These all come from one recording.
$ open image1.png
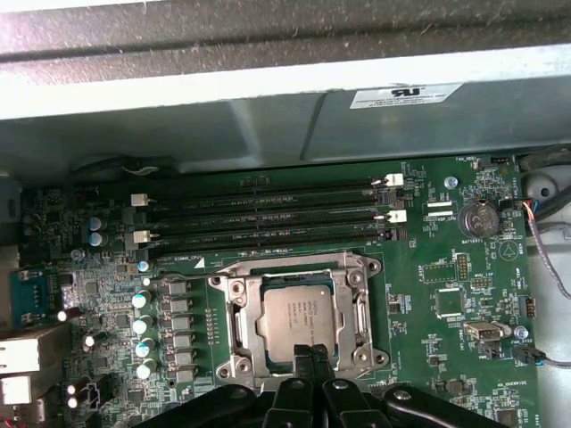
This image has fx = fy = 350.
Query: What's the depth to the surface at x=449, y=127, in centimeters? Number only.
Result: 14.9
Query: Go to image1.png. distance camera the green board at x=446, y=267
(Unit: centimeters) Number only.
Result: 21.4
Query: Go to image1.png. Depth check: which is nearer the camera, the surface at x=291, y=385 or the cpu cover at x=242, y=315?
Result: surface at x=291, y=385
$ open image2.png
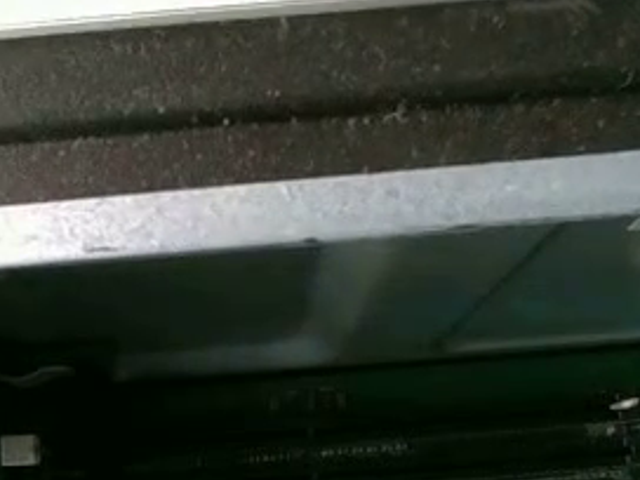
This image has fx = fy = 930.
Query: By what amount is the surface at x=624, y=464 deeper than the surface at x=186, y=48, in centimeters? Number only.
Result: 13.8
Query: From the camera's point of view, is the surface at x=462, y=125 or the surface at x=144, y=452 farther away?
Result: surface at x=144, y=452
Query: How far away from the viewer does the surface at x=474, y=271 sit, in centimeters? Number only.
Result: 14.0
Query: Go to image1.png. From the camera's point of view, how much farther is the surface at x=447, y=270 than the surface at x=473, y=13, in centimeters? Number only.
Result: 15.1
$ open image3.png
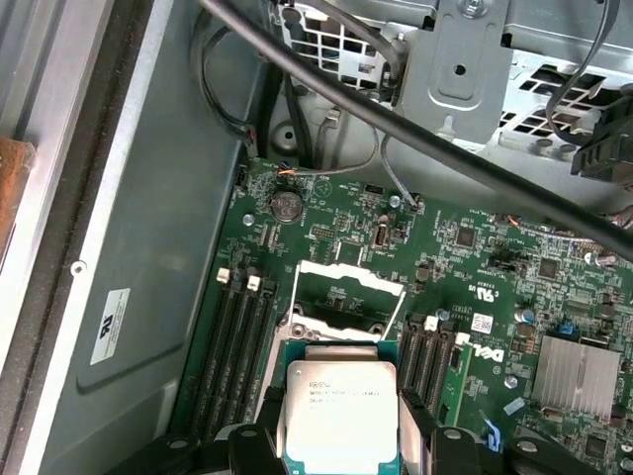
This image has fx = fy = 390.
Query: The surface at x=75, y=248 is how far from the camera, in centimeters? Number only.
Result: 11.9
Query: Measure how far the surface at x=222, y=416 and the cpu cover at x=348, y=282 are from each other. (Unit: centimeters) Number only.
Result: 12.1
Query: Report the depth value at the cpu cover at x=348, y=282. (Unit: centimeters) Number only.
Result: 26.3
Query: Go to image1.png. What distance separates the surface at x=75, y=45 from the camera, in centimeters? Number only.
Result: 6.2
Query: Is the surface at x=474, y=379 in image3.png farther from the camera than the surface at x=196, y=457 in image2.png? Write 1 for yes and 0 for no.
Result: 1
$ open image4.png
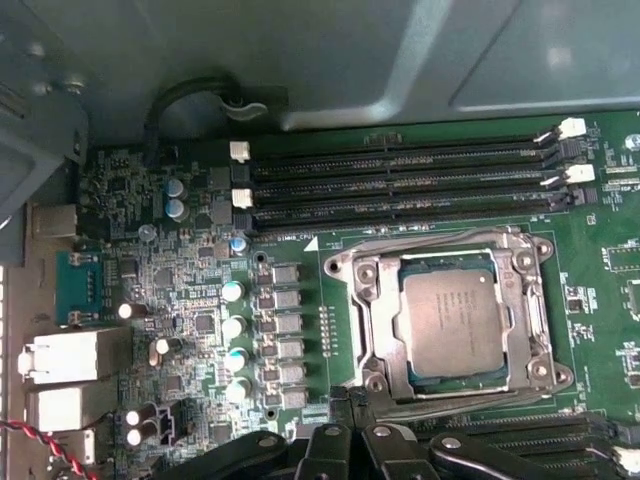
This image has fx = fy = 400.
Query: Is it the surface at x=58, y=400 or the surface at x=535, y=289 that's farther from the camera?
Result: surface at x=535, y=289
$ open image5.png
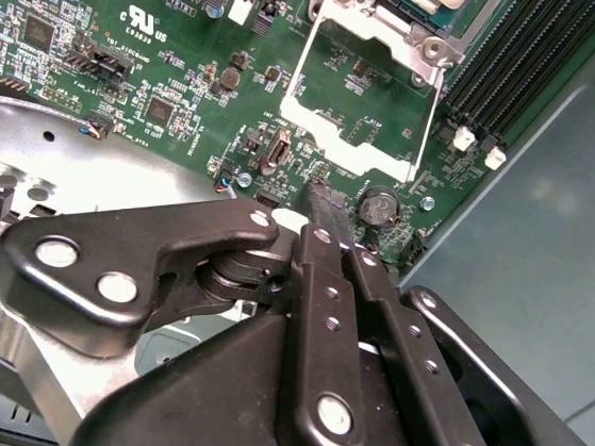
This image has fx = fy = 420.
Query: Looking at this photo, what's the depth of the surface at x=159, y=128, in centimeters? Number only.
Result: 20.6
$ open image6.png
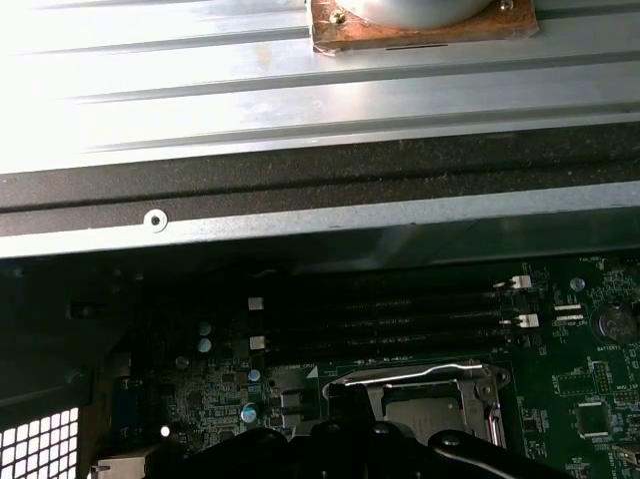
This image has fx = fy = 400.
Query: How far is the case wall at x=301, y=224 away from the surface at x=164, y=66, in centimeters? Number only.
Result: 25.5
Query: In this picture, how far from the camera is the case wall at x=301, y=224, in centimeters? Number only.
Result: 8.2
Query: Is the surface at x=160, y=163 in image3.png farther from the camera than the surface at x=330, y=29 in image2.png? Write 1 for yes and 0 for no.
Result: 1
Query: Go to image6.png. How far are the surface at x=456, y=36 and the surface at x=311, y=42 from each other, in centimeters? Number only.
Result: 10.2
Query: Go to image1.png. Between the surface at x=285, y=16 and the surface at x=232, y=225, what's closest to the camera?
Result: surface at x=285, y=16
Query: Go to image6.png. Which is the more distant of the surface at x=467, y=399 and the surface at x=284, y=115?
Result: surface at x=284, y=115
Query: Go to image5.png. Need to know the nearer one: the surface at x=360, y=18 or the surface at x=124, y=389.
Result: surface at x=124, y=389
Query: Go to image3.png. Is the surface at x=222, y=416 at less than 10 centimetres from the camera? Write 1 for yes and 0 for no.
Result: 0
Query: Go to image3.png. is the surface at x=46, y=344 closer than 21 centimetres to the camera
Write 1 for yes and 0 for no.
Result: 1
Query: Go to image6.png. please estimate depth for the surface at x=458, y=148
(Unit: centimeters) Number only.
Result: 8.3
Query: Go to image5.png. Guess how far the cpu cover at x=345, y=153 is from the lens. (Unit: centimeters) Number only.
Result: 15.9
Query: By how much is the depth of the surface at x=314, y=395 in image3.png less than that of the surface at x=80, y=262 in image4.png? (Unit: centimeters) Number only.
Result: 2.4
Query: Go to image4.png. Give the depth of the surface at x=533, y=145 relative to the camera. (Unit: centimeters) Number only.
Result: 17.9
